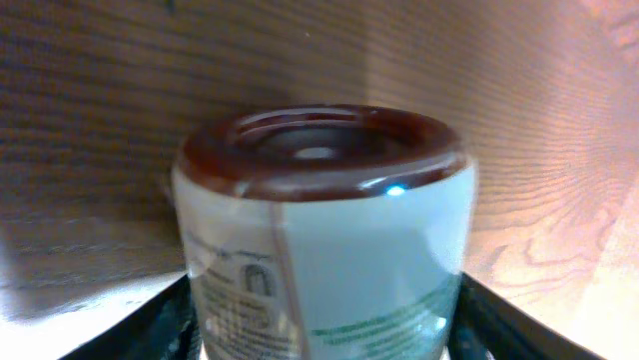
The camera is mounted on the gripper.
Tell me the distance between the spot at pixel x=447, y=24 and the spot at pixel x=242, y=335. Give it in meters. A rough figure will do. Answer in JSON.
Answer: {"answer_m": 0.15}
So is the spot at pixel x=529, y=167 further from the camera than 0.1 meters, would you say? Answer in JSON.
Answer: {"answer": true}
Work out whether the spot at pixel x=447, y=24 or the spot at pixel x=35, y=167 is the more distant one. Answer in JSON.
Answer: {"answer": "spot at pixel x=447, y=24"}
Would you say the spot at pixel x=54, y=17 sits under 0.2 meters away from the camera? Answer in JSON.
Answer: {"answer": true}
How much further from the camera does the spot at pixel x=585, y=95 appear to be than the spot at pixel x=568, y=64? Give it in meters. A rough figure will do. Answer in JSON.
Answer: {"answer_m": 0.04}
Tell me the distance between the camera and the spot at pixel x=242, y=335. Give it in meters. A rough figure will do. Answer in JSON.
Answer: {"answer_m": 0.06}
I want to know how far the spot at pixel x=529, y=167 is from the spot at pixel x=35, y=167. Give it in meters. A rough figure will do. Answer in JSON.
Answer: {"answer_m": 0.29}
